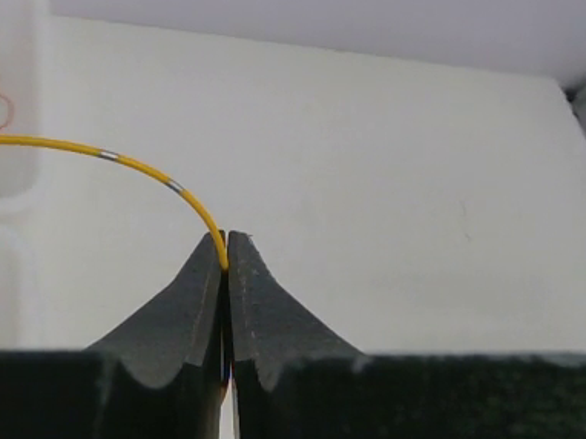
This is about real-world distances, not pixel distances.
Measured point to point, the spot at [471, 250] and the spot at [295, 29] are 361 mm apart.
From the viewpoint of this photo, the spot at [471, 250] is 765 mm away.
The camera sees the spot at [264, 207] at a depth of 677 mm.
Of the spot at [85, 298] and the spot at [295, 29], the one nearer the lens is the spot at [85, 298].
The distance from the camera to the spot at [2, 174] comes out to 564 mm.
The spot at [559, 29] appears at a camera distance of 899 mm.
